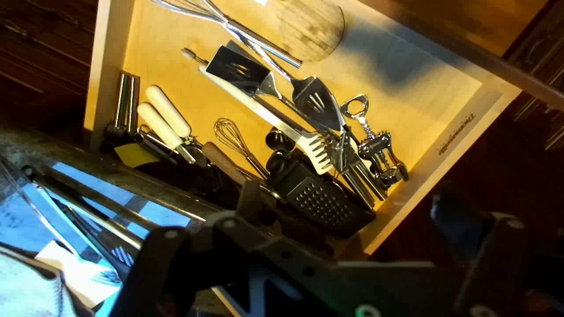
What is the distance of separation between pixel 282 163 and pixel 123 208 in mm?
283

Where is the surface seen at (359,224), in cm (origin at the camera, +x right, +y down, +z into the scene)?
(15.1, 12.9, 64.7)

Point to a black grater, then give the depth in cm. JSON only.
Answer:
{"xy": [324, 198], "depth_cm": 61.4}

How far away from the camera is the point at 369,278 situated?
0.091m

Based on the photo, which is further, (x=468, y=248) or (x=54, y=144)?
(x=54, y=144)

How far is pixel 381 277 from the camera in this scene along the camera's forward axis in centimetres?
9.2

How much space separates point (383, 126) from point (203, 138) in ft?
1.121

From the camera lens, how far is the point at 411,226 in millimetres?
765

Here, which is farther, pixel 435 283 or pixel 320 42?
pixel 320 42

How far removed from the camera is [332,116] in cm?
56.0

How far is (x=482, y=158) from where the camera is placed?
927 mm

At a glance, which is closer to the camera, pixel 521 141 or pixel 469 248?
pixel 469 248

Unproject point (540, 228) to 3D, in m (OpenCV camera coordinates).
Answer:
(0.545, 0.146, 0.688)

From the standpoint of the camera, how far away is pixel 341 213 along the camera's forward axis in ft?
2.072

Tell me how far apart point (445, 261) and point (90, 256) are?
742 mm

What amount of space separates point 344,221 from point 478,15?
944 millimetres

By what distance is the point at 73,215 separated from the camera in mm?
577

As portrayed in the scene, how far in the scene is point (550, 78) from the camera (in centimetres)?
86.5
